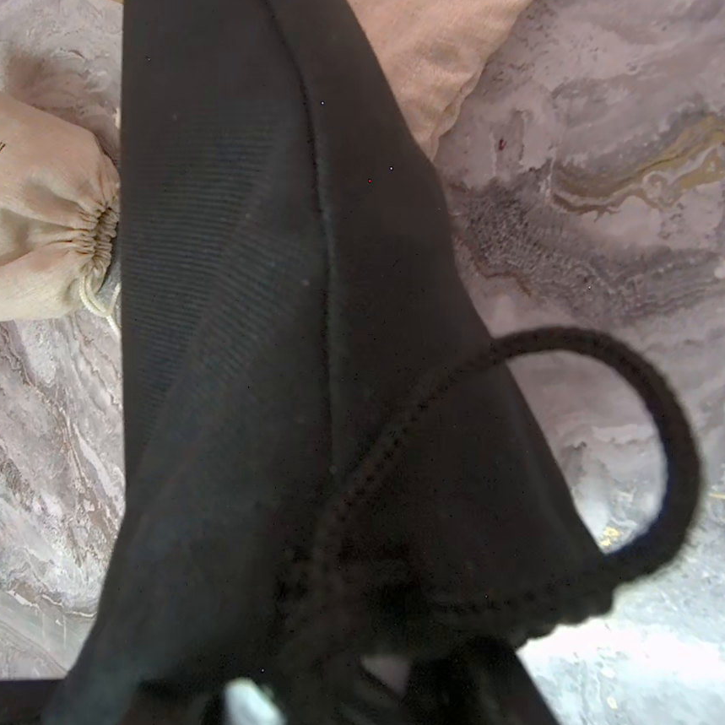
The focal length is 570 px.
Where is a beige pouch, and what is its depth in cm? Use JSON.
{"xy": [19, 194], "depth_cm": 35.2}
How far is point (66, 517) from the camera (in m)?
0.452
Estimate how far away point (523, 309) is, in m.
0.213
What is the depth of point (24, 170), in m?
0.353
